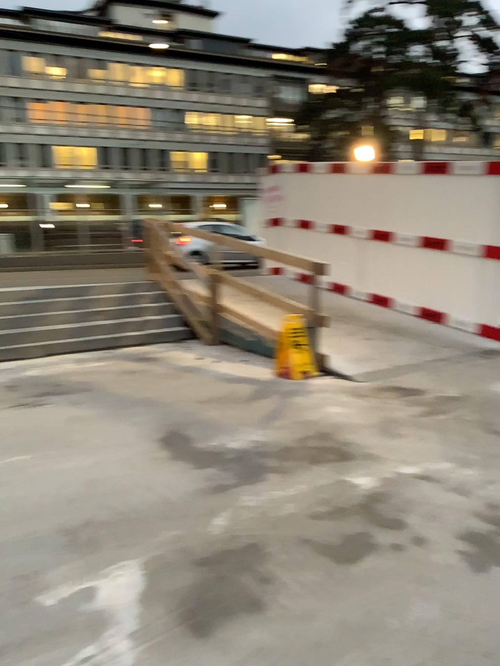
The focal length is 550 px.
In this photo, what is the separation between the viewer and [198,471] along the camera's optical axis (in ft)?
11.0

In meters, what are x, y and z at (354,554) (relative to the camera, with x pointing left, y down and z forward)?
(-0.47, 1.02, 2.48)

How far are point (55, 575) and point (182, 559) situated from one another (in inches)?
21.6

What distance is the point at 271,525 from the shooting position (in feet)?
8.98

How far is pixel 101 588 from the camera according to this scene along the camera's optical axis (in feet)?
7.54

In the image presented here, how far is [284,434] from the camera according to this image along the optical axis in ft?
12.8

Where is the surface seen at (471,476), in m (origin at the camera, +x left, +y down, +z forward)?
(-1.31, 0.89, 3.26)

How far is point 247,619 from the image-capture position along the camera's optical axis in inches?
82.6

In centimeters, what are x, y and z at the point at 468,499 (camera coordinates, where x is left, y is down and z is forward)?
(-119, 94, 299)

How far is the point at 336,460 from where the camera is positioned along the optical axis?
3.47 metres

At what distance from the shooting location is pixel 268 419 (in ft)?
13.9

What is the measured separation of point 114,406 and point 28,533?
1.87 meters

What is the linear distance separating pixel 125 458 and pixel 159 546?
105 centimetres

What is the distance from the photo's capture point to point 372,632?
6.60ft

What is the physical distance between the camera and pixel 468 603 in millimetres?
2160

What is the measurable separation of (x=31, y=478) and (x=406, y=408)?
110 inches

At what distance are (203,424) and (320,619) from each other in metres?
2.17
